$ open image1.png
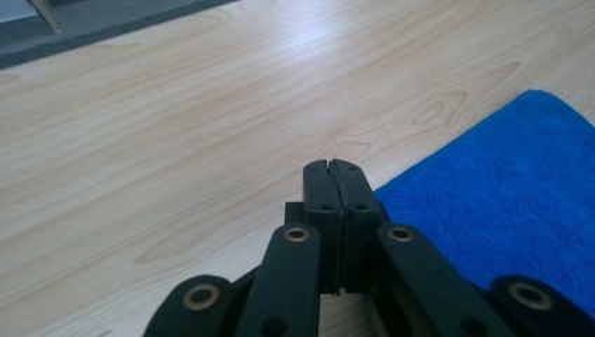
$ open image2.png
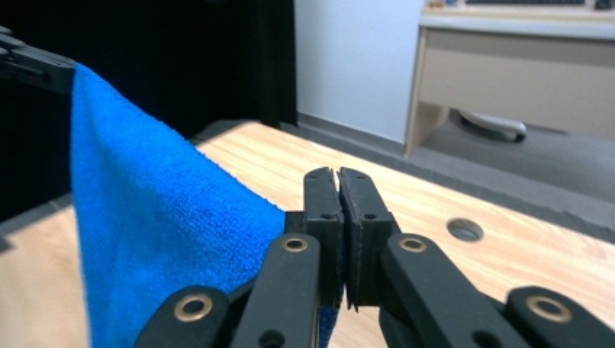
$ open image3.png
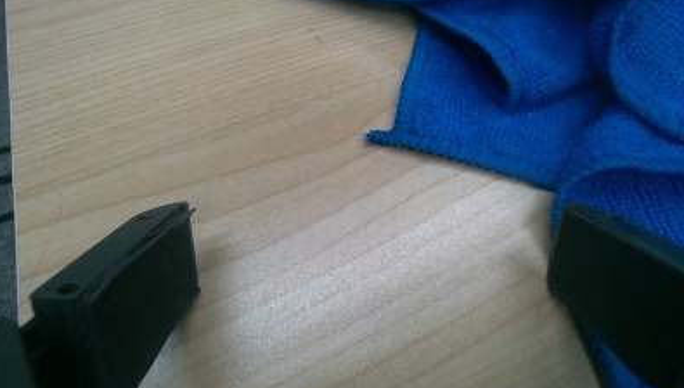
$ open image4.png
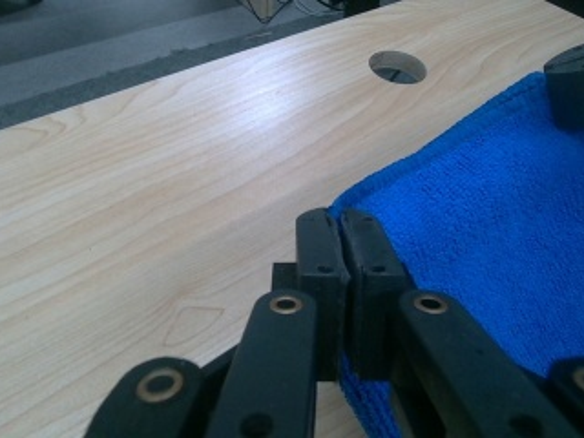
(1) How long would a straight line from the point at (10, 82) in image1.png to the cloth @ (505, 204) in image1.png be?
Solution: 0.345m.
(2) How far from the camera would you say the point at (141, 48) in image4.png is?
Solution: 1.330m.
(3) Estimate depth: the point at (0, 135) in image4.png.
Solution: 0.251m.
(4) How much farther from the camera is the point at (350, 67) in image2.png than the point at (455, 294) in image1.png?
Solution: 1.667m.
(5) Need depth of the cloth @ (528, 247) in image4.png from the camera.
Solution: 0.129m.
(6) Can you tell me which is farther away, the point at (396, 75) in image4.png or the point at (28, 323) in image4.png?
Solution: The point at (396, 75) in image4.png.
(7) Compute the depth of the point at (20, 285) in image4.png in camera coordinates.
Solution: 0.192m.
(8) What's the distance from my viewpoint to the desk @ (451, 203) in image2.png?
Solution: 0.505m.
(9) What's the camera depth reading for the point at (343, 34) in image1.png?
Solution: 0.265m.
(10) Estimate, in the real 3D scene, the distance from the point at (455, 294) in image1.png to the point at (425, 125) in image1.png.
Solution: 0.186m.
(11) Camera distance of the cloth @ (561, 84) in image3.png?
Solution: 0.122m.
